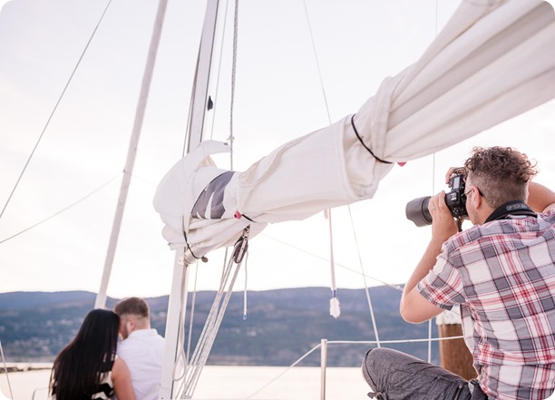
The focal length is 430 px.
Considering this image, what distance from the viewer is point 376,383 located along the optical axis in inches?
42.3

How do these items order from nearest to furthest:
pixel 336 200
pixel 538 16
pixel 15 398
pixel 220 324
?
1. pixel 538 16
2. pixel 336 200
3. pixel 220 324
4. pixel 15 398

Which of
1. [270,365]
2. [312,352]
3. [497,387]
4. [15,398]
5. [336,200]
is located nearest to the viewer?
[497,387]

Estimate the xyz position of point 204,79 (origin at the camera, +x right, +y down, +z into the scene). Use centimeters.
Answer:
(-38, -62, 221)

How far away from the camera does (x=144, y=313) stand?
1.89m

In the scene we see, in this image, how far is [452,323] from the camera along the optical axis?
3.19 metres

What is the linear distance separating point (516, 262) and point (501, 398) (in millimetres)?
268

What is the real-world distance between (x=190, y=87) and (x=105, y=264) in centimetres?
108

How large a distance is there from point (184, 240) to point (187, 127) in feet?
2.32

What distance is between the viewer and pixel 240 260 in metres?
1.69

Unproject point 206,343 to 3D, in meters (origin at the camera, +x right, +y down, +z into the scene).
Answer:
(-0.30, 0.60, 1.80)

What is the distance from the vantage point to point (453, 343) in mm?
2990

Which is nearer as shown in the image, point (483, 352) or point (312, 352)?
point (483, 352)

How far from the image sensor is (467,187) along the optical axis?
39.6 inches

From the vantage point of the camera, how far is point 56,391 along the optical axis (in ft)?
4.76

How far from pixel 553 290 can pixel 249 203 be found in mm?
799

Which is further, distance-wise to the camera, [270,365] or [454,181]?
[270,365]

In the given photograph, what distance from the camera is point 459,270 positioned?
90 centimetres

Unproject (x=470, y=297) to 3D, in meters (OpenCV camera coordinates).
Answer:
(0.40, 0.20, 0.89)

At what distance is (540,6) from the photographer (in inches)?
26.2

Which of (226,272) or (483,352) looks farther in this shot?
(226,272)

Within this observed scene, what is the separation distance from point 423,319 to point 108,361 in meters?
1.11

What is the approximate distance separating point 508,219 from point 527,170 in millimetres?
137
